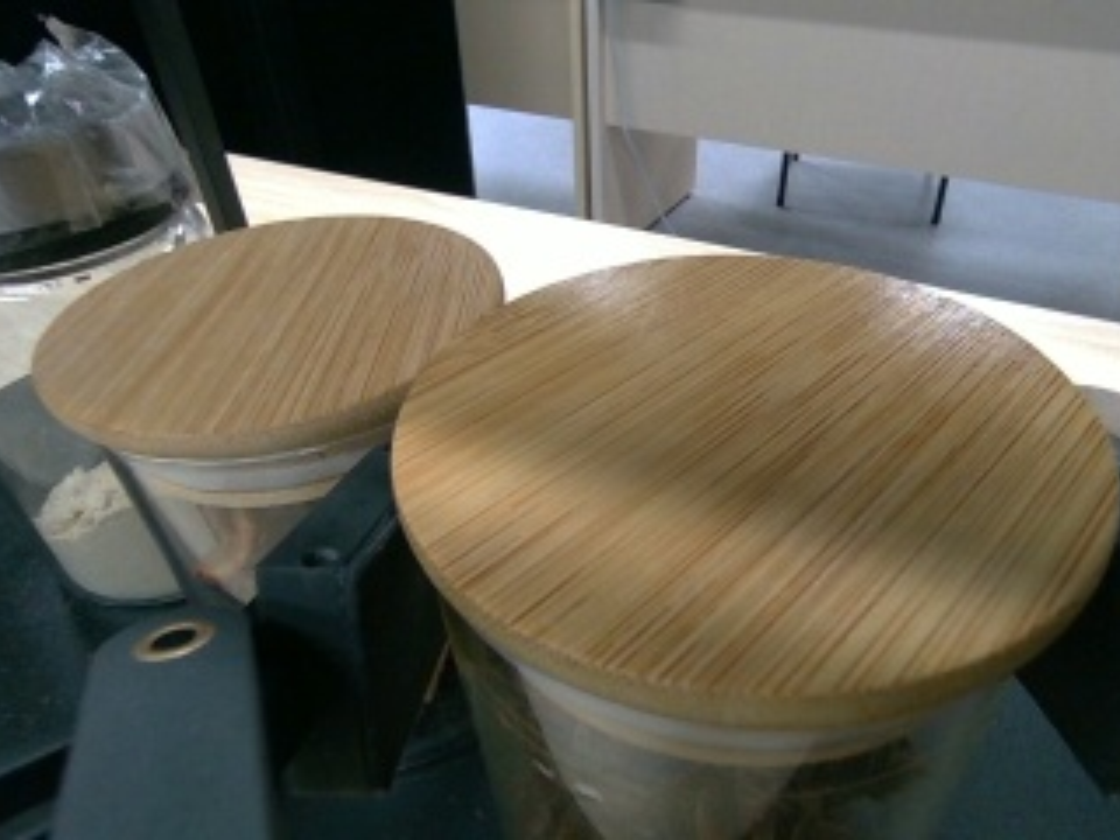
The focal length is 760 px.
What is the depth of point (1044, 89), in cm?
126.8
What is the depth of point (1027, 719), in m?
0.159
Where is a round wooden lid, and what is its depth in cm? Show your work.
Location: (757, 488)
Endpoints: (397, 491), (1118, 491)
Size in the image = 1118 − 397 = 721 px
Real size ≈ 5.6 cm
Depth = focal length × real size ÷ size in the image = 760 × 5.6 ÷ 721 = 5.9 cm
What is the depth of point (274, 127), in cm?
131.2
